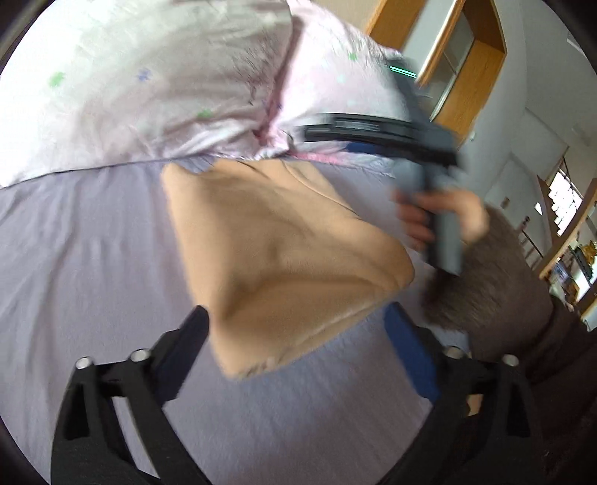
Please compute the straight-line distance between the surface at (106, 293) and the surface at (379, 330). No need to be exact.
Approximately 0.27 m.
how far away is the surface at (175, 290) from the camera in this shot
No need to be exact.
Approximately 0.18 m.
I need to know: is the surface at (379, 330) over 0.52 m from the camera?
No.
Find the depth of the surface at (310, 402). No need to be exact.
Approximately 0.15 m.
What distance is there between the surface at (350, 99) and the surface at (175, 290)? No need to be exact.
Approximately 0.46 m.
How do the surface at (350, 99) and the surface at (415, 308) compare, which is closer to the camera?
The surface at (415, 308).
